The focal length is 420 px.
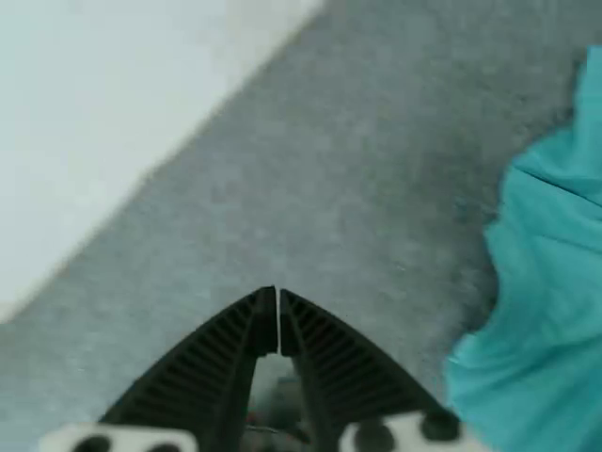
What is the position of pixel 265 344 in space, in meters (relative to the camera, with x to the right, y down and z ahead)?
(-0.010, 0.034, 0.122)

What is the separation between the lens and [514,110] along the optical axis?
343mm

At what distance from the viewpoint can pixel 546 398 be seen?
0.27 m

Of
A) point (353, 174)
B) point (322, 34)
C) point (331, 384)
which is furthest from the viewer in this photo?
point (322, 34)

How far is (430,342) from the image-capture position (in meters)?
0.32

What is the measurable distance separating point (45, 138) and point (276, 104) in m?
0.23

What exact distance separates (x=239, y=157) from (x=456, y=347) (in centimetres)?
28.2

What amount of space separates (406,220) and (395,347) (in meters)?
0.10

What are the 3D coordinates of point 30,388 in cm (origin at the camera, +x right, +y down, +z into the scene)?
(-31.0, 18.6, 49.0)

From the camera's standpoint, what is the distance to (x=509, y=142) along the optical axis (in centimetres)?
33.7

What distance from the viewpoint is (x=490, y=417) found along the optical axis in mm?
278

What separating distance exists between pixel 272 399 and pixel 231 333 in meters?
0.28

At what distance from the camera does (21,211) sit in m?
0.47

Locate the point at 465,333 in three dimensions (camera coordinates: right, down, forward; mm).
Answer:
(121, 78, 311)

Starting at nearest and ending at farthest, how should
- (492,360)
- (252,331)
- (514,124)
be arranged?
(252,331), (492,360), (514,124)

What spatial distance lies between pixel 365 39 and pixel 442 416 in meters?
0.42

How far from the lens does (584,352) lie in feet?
0.87

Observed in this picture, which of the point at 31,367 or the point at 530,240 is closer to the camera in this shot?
the point at 530,240

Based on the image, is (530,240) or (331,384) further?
(530,240)

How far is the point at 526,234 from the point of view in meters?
0.30

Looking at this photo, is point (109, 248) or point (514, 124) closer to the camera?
point (514, 124)

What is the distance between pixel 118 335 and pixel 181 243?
0.387 feet

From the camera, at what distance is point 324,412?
0.08 m
